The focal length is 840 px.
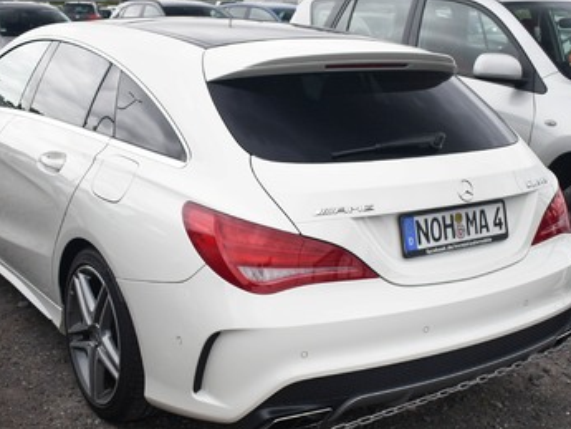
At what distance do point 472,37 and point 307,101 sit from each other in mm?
3125

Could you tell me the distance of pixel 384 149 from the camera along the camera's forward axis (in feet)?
10.2

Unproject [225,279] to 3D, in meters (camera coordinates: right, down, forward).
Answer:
(-0.20, 0.21, 2.74)

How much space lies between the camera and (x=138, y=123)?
3.38 metres

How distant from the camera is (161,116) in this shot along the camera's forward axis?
3.26 m

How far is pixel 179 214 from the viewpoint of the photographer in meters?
2.91

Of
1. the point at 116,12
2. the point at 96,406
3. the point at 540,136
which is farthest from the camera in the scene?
the point at 116,12

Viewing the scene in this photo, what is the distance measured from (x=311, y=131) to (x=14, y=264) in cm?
203

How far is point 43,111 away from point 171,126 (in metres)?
1.22

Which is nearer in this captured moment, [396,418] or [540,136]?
[396,418]

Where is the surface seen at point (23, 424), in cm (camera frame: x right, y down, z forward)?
(-111, 89, 352)

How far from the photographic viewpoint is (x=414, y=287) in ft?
9.58

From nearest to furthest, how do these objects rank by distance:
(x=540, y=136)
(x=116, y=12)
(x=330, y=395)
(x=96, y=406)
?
(x=330, y=395) → (x=96, y=406) → (x=540, y=136) → (x=116, y=12)

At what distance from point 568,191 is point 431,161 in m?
2.35

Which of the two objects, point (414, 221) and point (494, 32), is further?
point (494, 32)

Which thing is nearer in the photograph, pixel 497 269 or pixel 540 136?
pixel 497 269

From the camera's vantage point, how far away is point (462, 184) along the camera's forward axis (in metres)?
3.14

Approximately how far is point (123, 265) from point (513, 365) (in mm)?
1568

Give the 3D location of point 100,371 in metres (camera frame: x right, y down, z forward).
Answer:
(-0.77, 0.66, 3.47)

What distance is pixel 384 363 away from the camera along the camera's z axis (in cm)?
281

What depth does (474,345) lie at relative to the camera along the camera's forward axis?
3031mm

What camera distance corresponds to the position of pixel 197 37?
3643 millimetres

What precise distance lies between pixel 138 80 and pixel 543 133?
9.54 ft
